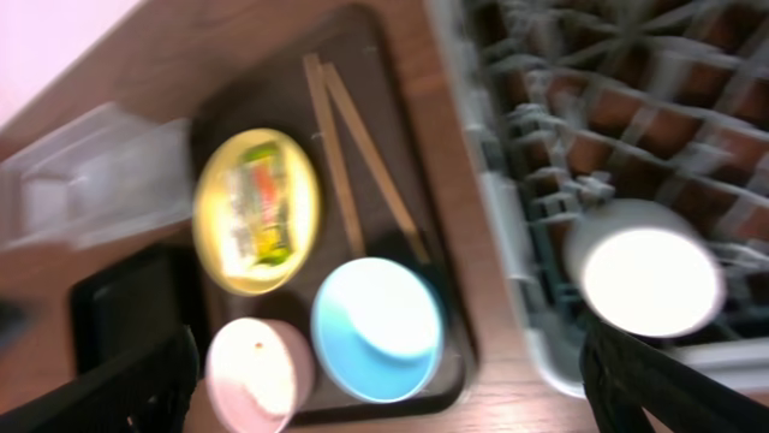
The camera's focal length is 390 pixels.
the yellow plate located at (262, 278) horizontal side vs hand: Left.
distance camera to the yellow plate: 17.5 in.
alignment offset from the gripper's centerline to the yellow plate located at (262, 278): Left by 5.4 in; down by 7.1 in.
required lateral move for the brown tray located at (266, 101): Left.
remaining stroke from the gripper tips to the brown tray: 15.8 in.
